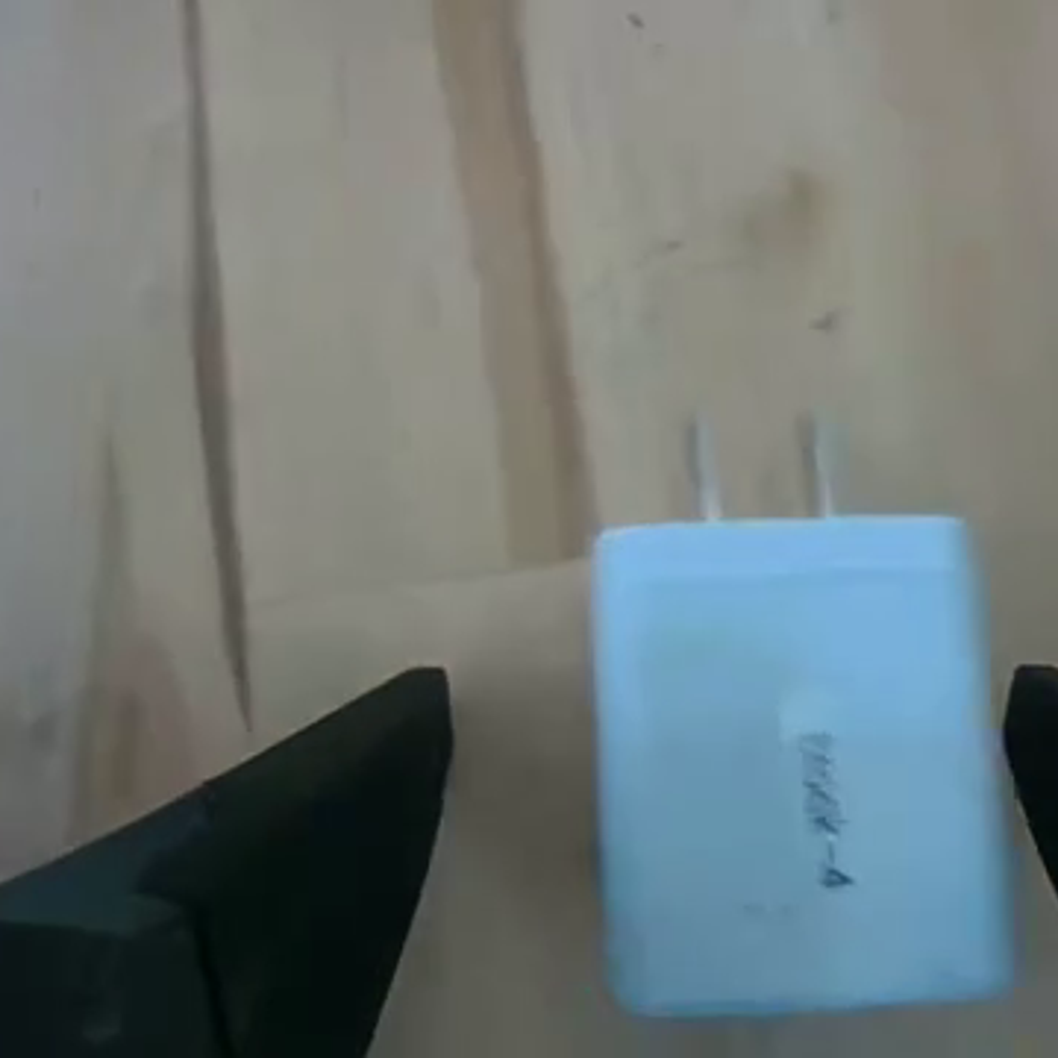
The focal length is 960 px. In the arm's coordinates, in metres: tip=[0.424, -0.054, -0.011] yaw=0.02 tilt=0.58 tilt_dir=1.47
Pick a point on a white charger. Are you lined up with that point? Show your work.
White charger: pixel (800, 759)
Where the gripper would land: (734, 703)
Error right in the image ≈ 0.003 m
Error up in the image ≈ -0.006 m
Image right, in the arm's axes = (cos(yaw), sin(yaw)) = (cos(0.02), sin(0.02)) = (1.000, 0.020)
Image up, in the arm's axes = (-sin(yaw), cos(yaw)) = (-0.020, 1.000)
Move = error right × image right + error up × image up = 0.003 × (1.000, 0.020) + (-0.006) × (-0.020, 1.000) = (0.003, -0.006) m
Target = tip + move = (0.424, -0.054) + (0.003, -0.006) = (0.427, -0.060) m
Distance to move = √(0.003² + (-0.006)²) = 0.007 m
Lined up (within 0.02 m)? 0.007 < 0.02, so yes
